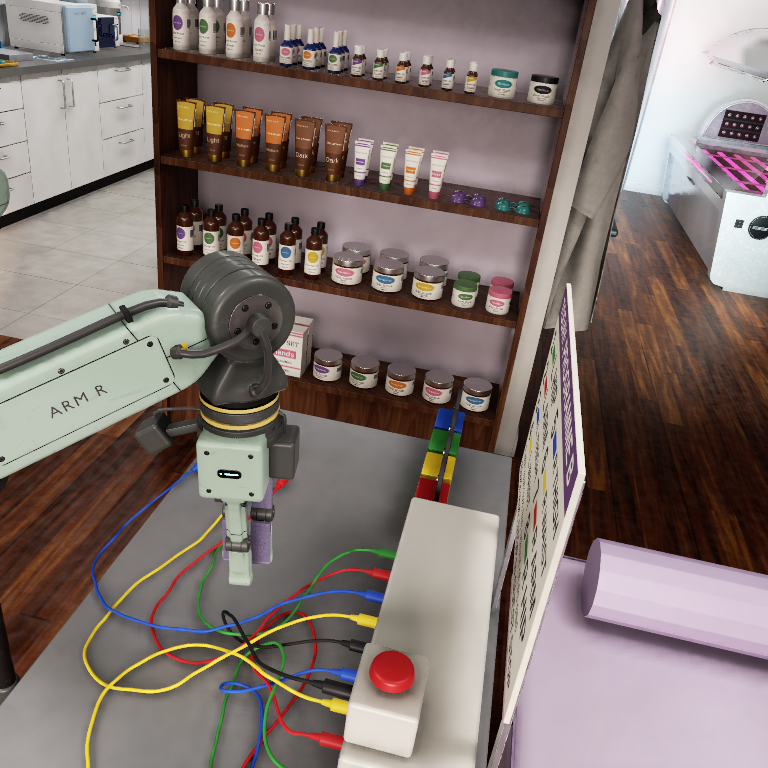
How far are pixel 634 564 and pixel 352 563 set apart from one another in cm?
47.0

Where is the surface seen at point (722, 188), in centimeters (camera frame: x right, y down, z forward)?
(219.2, -126.6, 471.1)

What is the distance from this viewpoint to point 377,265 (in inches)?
89.85

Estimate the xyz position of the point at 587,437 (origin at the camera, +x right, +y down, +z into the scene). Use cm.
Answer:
(83.2, 21.9, 297.5)

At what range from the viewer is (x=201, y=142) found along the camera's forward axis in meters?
2.288

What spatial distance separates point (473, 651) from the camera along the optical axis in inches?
28.66

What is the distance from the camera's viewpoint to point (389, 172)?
7.017 ft

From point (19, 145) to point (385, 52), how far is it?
3.064m

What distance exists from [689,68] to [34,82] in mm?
5633

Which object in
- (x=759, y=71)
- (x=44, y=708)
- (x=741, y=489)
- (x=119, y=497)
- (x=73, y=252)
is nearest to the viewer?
(x=44, y=708)

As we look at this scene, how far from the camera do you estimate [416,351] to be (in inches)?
104.34

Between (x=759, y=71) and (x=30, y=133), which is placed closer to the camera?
(x=30, y=133)

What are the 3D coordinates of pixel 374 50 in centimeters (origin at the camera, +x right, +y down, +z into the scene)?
(-2.9, -101.8, 222.0)

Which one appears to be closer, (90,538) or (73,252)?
(90,538)

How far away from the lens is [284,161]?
225.7 centimetres

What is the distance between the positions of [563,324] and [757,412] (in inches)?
120.68

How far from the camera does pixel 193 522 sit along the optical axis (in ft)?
3.363

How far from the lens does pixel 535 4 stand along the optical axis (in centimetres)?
208.0

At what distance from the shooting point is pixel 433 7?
7.006ft

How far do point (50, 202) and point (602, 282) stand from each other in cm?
361.5

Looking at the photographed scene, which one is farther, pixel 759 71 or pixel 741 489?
pixel 759 71

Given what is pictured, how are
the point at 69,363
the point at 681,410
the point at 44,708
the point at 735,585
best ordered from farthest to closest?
the point at 681,410 → the point at 735,585 → the point at 44,708 → the point at 69,363
